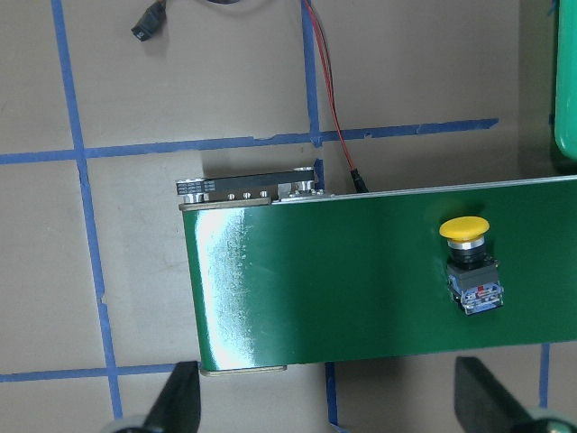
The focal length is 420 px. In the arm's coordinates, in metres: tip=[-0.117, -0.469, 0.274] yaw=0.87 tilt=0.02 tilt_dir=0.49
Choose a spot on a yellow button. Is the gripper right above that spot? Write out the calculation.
Yellow button: at (463, 229)
Where the gripper would land: (302, 255)
Gap right in the picture ≈ 0.134 m
Gap up in the picture ≈ 0.021 m
Picture right, in the arm's axes = (cos(yaw), sin(yaw)) = (cos(0.87), sin(0.87)) = (0.645, 0.764)
Picture up, in the arm's axes = (-sin(yaw), cos(yaw)) = (-0.764, 0.645)
Move = gap right × picture right + gap up × picture up = 0.134 × (0.645, 0.764) + 0.021 × (-0.764, 0.645) = (0.070, 0.116) m
New position = tip + move = (-0.117, -0.469) + (0.070, 0.116) = (-0.047, -0.353) m
Length of the move = √(0.070² + 0.116²) = 0.135 m
Lined up (within 0.02 m)? 0.135 ≥ 0.02, so no
